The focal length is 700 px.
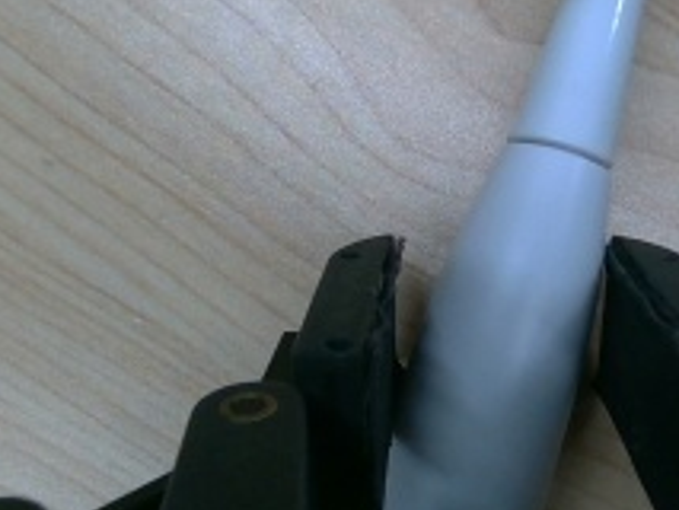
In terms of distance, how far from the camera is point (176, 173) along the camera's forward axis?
0.124m

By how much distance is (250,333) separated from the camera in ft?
0.394

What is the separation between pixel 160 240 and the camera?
125 mm

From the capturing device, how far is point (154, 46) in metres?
0.126

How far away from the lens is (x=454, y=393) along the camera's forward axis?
0.268ft

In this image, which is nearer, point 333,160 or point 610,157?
point 610,157

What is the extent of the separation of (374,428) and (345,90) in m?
0.064

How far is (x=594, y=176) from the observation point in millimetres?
82

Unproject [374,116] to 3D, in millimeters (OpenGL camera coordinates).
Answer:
(6, 23, -117)

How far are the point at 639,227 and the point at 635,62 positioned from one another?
2.7 centimetres

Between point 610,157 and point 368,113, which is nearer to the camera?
point 610,157

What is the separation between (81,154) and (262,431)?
8.1cm

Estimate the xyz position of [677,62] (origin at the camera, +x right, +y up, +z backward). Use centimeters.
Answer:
(5.5, 3.2, -10.6)

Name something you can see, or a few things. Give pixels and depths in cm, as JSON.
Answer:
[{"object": "white electric toothbrush", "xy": [527, 298], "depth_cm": 8.0}]

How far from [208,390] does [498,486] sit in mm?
58

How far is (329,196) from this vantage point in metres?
0.118

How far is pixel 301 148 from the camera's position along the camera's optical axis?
4.71 inches

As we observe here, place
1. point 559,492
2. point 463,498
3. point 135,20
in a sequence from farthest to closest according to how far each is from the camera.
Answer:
1. point 135,20
2. point 559,492
3. point 463,498
